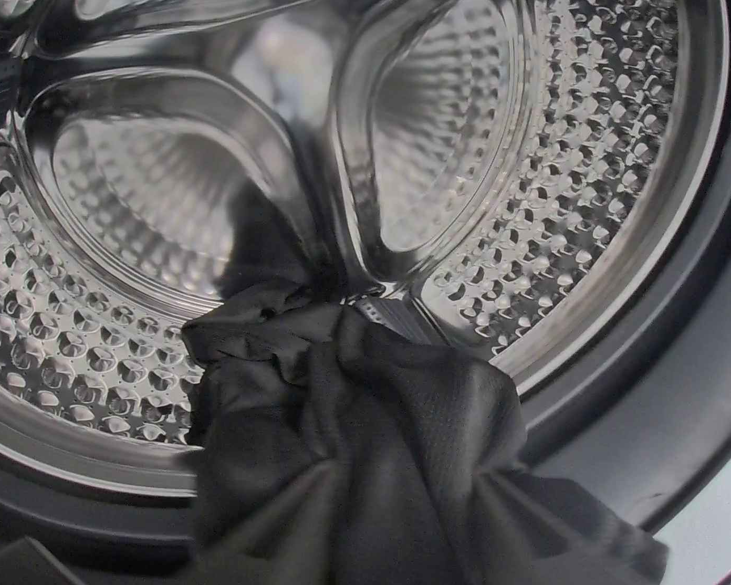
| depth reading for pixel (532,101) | 23.3 cm |
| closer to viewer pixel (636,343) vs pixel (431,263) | pixel (636,343) |
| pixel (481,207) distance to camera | 29.6 cm |
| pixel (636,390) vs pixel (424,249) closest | pixel (636,390) |
